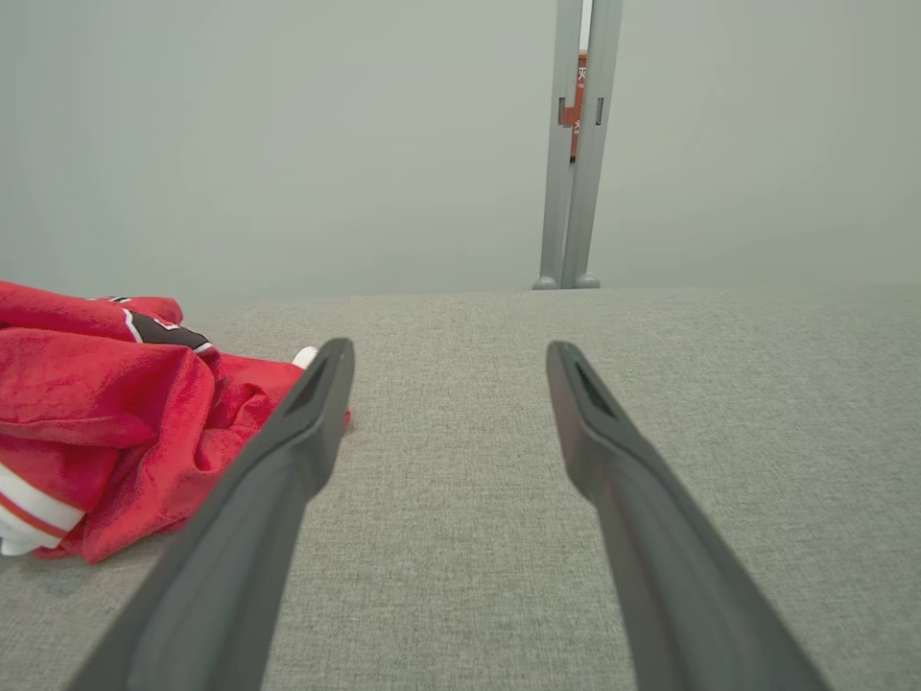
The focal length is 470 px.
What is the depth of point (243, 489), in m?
0.068
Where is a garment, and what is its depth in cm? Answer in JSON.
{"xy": [28, 401], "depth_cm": 17.4}
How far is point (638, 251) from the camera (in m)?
0.732
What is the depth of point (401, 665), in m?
0.169
